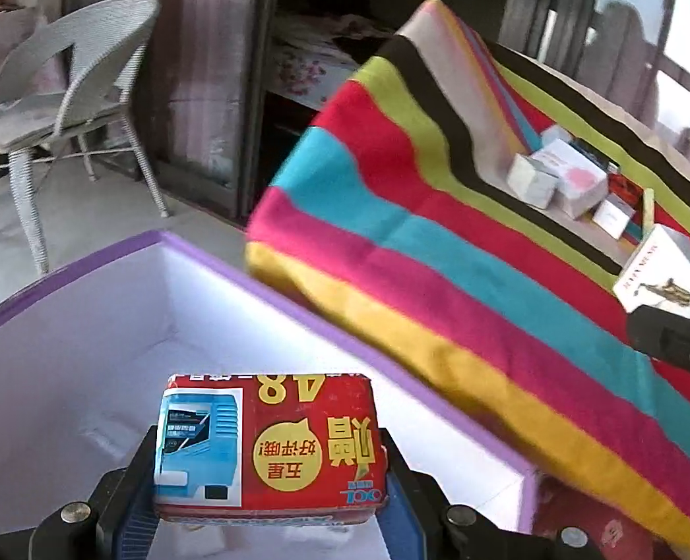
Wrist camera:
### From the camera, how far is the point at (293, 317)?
236 mm

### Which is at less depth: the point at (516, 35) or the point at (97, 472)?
the point at (97, 472)

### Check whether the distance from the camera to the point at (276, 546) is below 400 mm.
yes

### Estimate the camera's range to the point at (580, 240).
363 mm

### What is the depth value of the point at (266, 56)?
958 mm

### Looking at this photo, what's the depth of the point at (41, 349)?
210 mm

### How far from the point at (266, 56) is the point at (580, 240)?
918 mm

